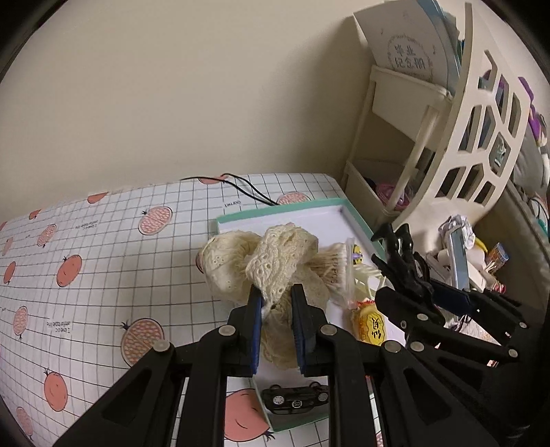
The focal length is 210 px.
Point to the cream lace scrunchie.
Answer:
(268, 261)

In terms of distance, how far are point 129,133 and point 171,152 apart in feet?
0.384

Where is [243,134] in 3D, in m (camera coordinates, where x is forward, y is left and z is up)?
(0.431, 0.068, 0.229)

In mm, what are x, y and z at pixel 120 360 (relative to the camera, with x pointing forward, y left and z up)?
(177, 190, -154)

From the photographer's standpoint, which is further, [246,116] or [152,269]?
[246,116]

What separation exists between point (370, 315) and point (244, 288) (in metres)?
0.178

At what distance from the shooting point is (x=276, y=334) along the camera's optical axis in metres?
0.113

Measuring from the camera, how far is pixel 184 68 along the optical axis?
0.932 feet

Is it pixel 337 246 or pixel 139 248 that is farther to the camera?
pixel 139 248

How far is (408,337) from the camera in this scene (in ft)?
0.302

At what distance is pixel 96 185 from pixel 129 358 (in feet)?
1.517

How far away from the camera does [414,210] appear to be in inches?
10.35

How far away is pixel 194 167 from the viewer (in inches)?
18.31

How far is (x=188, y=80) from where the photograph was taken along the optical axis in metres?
0.308

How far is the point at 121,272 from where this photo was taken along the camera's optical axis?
258mm

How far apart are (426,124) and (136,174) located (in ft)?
2.044

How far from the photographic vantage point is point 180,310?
0.239 m

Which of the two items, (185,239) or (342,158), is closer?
(185,239)
